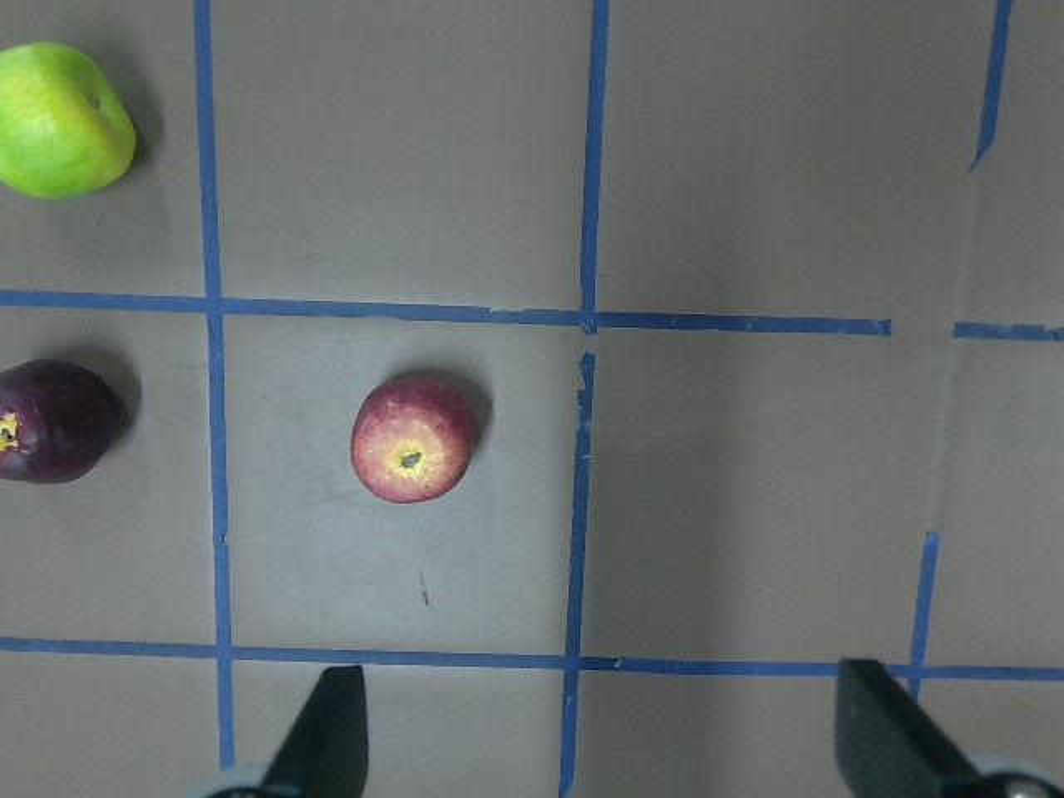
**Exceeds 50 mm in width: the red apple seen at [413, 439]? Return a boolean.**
True

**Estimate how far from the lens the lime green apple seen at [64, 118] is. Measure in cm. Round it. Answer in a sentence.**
The lime green apple seen at [64, 118] has a depth from the camera of 41 cm.

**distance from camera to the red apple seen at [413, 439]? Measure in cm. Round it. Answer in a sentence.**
The red apple seen at [413, 439] appears at a camera distance of 44 cm.

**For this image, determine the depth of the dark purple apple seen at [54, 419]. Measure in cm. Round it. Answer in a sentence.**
The camera sees the dark purple apple seen at [54, 419] at a depth of 44 cm.

